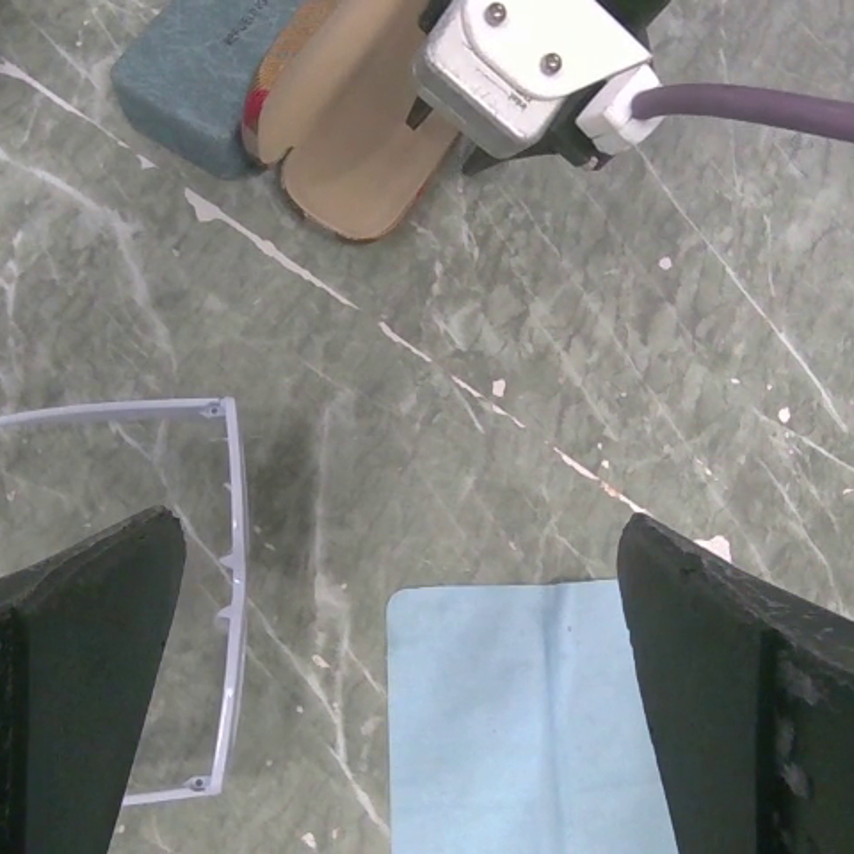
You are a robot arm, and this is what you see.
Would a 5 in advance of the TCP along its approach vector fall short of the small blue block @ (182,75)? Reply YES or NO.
YES.
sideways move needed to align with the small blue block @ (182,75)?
Left 107 mm.
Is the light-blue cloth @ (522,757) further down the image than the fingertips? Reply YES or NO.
YES.
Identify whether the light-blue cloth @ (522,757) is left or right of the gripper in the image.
Right.
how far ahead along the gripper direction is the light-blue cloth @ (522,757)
15 mm.
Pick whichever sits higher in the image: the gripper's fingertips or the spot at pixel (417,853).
The gripper's fingertips.
